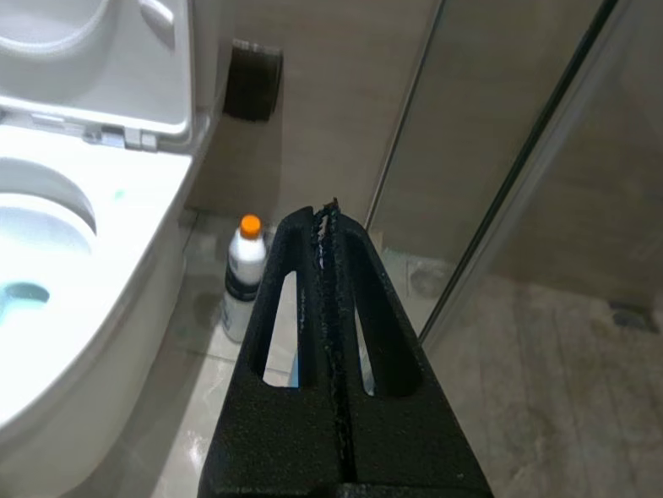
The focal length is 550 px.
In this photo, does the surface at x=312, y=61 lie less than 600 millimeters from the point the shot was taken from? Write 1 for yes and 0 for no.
0
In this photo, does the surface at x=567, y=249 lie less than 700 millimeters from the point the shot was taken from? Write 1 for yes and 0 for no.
0
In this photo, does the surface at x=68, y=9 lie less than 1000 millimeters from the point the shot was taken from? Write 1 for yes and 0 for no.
1
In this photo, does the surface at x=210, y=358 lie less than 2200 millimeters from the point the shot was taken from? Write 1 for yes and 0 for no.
1
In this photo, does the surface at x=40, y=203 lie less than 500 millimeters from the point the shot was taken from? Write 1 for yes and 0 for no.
0
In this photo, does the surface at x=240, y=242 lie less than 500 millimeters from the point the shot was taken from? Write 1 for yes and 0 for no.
0
